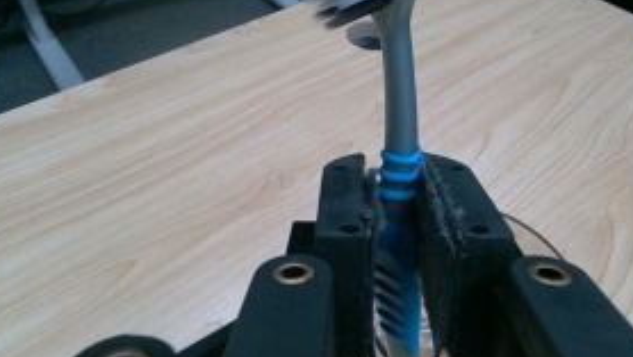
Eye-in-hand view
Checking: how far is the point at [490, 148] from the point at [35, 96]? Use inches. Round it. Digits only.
54
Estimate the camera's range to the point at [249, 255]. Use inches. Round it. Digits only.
11
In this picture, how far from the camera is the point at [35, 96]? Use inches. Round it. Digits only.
55
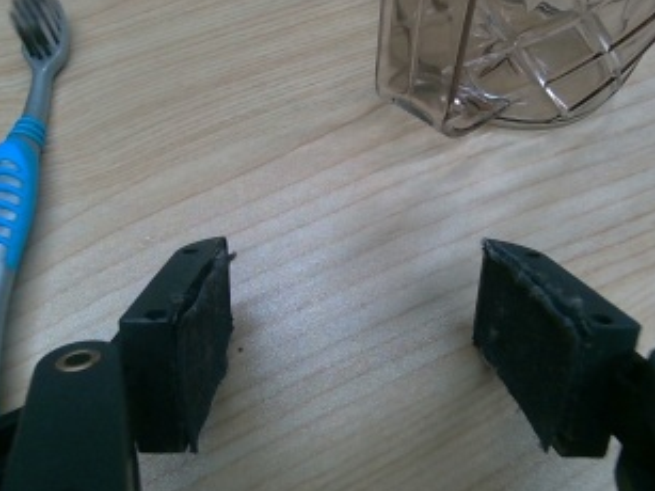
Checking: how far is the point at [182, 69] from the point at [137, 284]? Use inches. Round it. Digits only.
3
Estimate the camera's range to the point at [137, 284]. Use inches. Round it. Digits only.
4
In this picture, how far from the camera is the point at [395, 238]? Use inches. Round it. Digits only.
5
